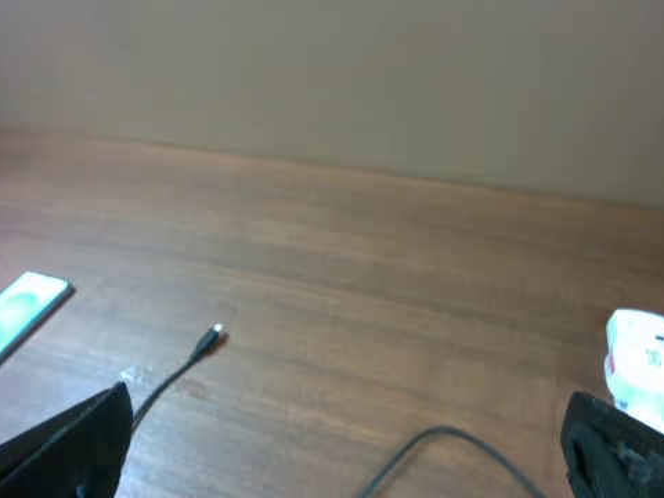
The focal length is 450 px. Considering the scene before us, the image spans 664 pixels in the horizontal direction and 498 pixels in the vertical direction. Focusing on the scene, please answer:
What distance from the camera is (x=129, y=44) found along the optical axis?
64.4 cm

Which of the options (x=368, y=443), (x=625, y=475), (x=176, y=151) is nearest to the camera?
(x=625, y=475)

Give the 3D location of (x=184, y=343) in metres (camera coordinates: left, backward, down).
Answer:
(0.145, -0.447, 0.094)

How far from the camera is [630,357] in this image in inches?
13.35

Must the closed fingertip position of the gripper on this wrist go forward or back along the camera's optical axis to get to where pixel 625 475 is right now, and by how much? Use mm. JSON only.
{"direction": "back", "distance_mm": 22}

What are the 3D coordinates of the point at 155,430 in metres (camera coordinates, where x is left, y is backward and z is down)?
(0.148, -0.381, 0.153)

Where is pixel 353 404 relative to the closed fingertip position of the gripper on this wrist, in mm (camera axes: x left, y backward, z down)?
(-16, -292, 100)

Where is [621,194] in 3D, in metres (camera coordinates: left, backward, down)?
(-0.376, -0.566, -0.071)

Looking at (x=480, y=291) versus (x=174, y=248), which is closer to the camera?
(x=480, y=291)

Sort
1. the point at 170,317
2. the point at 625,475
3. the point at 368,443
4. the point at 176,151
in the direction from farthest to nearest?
the point at 176,151 > the point at 170,317 > the point at 368,443 > the point at 625,475

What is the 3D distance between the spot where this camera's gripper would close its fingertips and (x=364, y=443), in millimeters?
293

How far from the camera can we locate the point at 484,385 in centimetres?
39.1

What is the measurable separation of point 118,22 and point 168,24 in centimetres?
8.0

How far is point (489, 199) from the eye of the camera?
588 millimetres

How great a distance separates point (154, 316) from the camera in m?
0.476

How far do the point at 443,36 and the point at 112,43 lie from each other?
46.9 cm

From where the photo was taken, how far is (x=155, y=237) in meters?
0.574

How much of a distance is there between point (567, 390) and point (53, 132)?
2.916 ft

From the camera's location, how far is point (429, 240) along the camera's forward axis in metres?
0.537

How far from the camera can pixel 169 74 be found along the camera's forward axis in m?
0.655

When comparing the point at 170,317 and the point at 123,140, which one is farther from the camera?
the point at 123,140

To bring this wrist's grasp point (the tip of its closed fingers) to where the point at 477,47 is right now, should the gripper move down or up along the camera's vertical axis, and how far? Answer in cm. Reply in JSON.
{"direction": "up", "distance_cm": 26.5}

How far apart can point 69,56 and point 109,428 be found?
77.2 centimetres

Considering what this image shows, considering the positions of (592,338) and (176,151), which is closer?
(592,338)

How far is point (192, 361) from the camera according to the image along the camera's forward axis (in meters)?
0.429

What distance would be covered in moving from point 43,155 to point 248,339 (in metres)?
0.559

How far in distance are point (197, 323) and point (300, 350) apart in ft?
0.380
